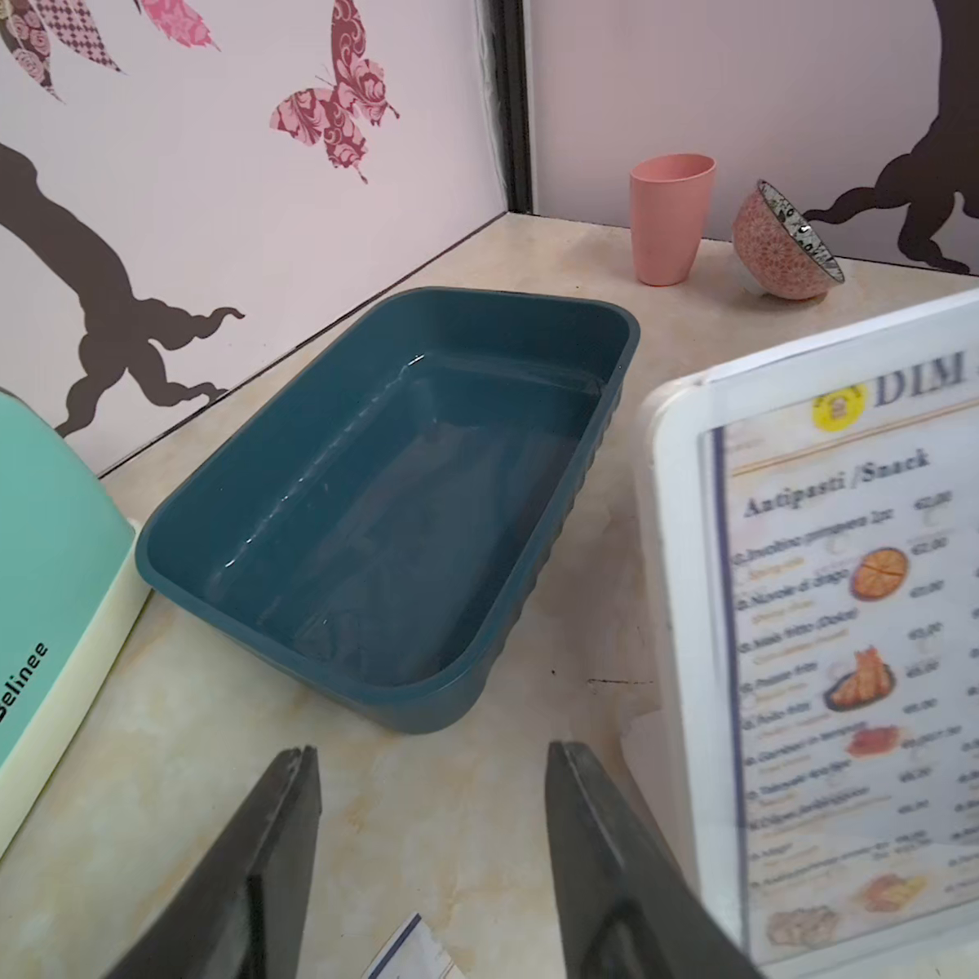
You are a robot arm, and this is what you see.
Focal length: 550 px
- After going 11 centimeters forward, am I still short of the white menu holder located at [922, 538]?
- no
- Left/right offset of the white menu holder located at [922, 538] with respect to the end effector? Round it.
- I'd say 13 centimeters right.
